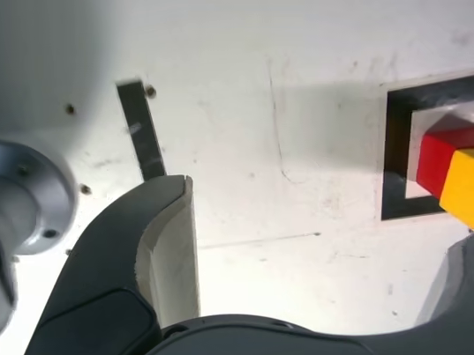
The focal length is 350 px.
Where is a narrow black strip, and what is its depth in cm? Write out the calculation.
Pixel: (131, 92)
Opposite edges: (129, 133), (153, 126)
Size in pixels = √((153 - 129)² + (133 - 126)²) = 25 px
Real size ≈ 2.0 cm
Depth = focal length × real size / size in pixels = 350 × 2.0 / 25 = 28.0 cm
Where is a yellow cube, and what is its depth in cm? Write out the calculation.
Pixel: (457, 197)
Opposite edges: (456, 151), (456, 217)
Size in pixels = 217 - 151 = 66 px
Real size ≈ 4.4 cm
Depth = focal length × real size / size in pixels = 350 × 4.4 / 66 = 23.3 cm
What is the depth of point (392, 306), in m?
0.330
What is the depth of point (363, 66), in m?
0.237
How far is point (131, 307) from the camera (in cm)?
7.0
